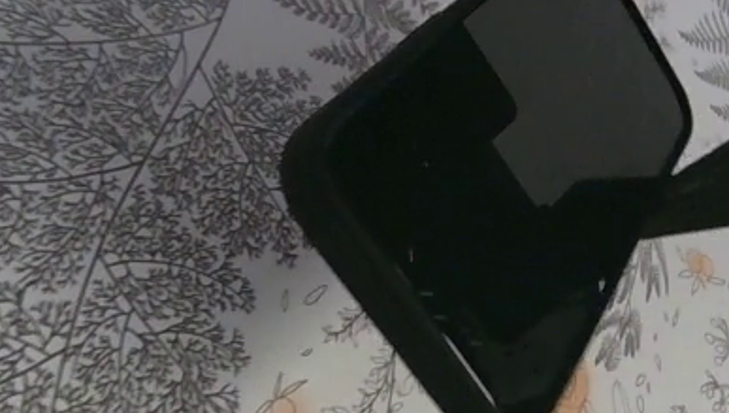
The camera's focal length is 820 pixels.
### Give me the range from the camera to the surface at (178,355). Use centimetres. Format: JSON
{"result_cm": 18.9}

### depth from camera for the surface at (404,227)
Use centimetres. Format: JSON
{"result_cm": 15.3}

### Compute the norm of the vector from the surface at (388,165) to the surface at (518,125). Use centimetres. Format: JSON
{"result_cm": 4.6}

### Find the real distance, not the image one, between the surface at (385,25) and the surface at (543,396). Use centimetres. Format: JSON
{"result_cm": 14.8}

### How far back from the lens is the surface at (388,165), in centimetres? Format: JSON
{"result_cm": 15.6}

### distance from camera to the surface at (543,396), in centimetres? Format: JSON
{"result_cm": 16.0}

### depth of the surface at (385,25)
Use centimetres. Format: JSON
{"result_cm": 26.9}

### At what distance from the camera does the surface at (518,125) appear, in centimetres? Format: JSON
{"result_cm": 18.8}

